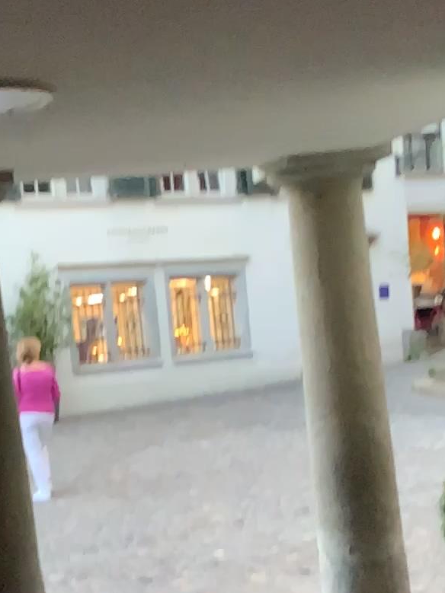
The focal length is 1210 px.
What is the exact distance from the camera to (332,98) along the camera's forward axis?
418 cm

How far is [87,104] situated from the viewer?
3.78 m

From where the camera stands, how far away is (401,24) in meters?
3.13

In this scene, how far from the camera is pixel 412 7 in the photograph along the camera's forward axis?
2.95m

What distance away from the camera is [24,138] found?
4.23 metres
